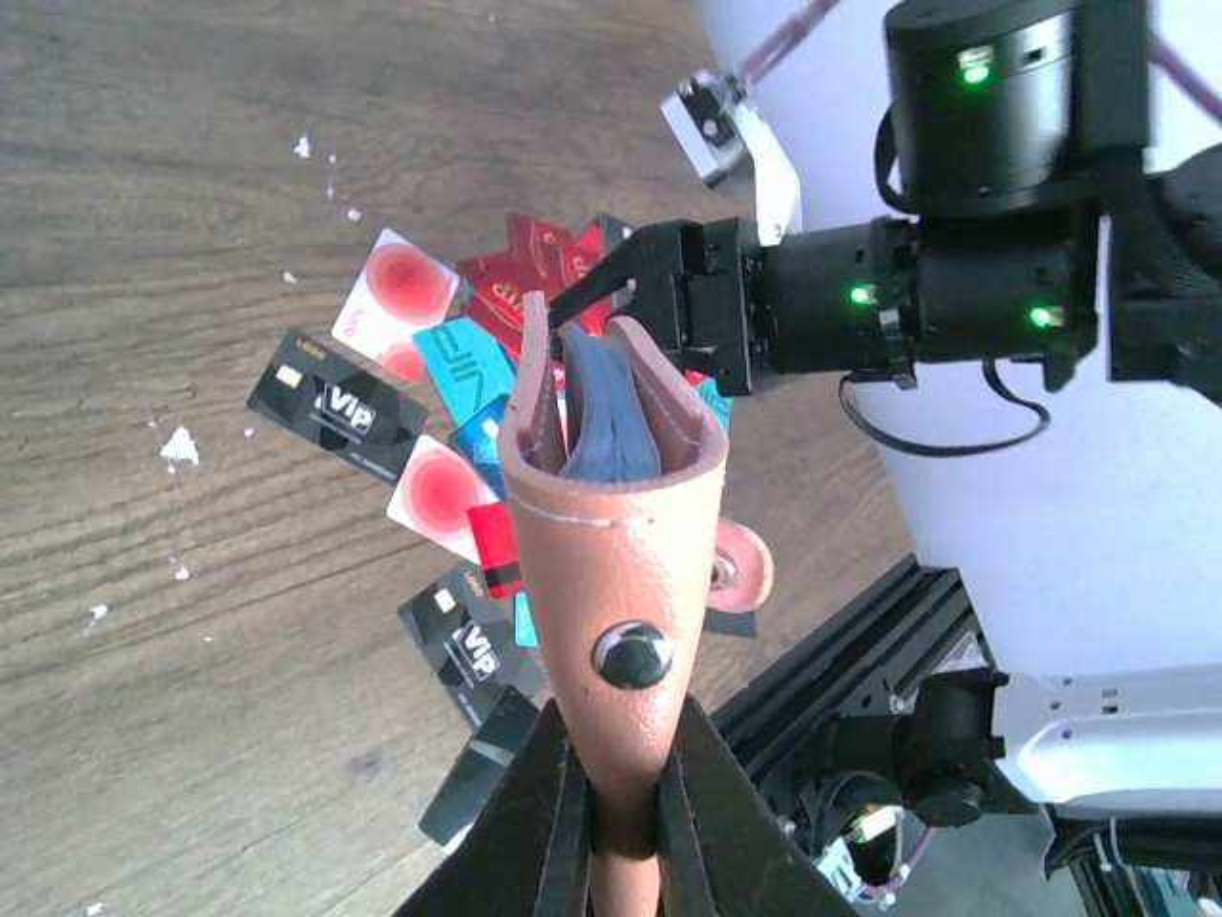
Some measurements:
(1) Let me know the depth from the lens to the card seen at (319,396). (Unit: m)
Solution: Somewhere near 0.389 m.
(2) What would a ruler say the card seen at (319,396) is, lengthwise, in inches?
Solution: Somewhere around 3.3 in.
